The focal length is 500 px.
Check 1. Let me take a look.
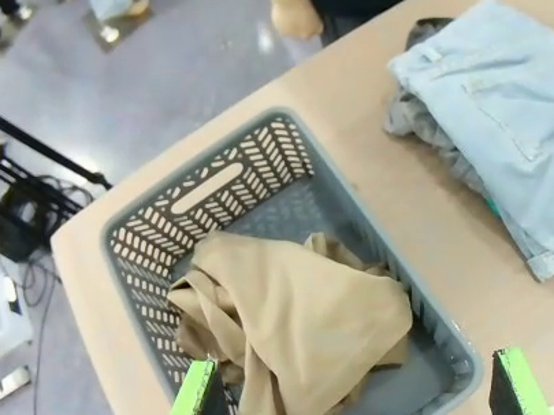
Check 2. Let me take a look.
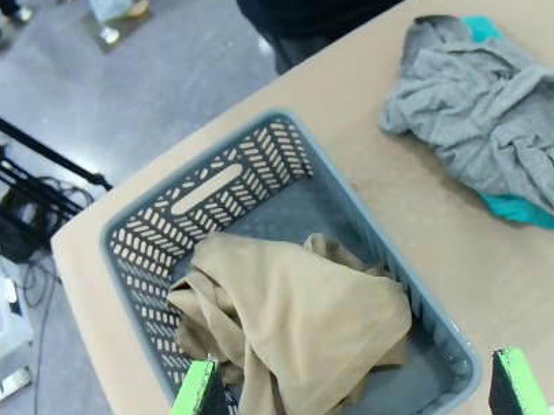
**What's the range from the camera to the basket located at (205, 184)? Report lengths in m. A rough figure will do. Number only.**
0.51

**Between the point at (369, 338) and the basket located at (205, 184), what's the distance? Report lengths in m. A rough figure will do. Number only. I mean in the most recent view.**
0.23

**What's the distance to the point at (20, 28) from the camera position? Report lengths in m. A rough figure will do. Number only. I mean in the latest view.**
2.38

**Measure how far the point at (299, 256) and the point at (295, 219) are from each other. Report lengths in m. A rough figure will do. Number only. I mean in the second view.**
0.14

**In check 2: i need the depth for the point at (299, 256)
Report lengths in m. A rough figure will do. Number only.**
0.40

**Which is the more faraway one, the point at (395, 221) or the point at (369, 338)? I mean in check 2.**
point at (395, 221)

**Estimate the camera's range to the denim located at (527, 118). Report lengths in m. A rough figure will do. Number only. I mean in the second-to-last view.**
0.41

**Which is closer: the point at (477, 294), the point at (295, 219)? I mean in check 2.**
point at (477, 294)

